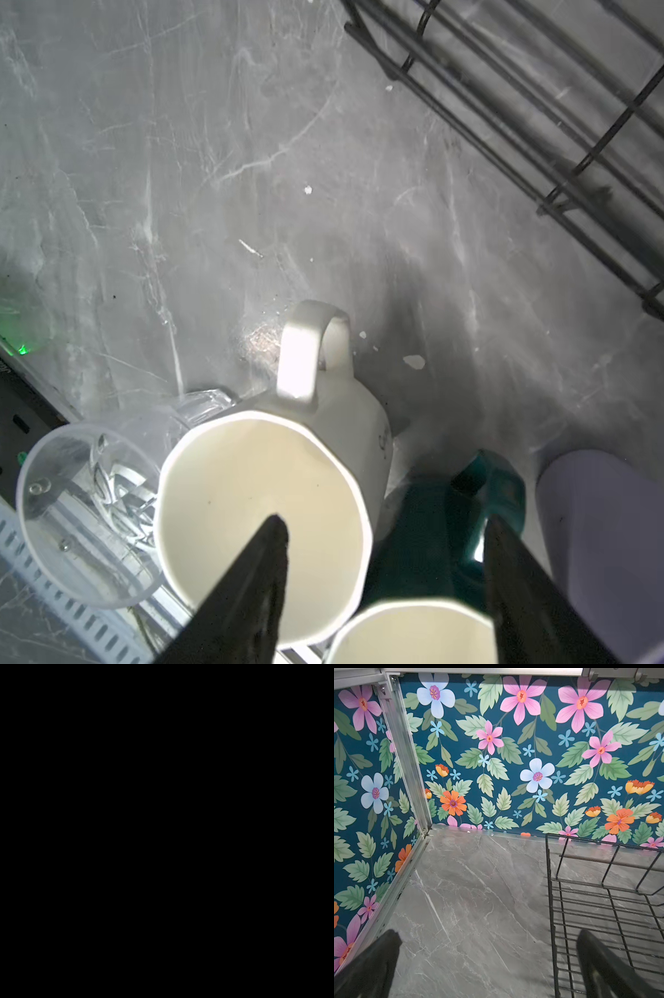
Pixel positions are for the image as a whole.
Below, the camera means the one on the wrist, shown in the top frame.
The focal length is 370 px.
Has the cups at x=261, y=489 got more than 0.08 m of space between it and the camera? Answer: Yes
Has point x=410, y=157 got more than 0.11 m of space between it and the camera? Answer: Yes
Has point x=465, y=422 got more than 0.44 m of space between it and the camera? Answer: No
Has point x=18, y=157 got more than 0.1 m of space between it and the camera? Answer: Yes
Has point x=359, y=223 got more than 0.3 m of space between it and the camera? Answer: No
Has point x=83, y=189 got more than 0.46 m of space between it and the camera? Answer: No
